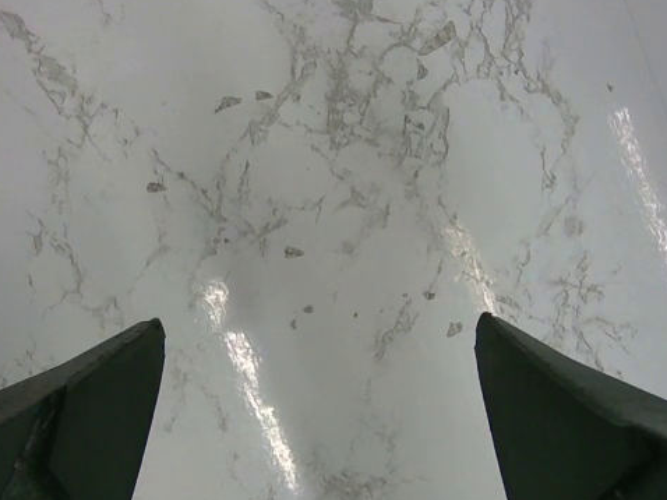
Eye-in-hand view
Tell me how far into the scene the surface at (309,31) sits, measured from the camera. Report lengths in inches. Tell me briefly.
About 12 inches.
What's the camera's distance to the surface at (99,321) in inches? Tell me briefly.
Roughly 12 inches from the viewpoint.
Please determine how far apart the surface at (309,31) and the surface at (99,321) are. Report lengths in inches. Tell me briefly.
About 8 inches, straight-line.
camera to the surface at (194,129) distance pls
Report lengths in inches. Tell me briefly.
12 inches.
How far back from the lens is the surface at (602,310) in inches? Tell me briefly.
Roughly 13 inches from the viewpoint.
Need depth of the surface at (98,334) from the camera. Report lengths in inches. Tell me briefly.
Maybe 12 inches.
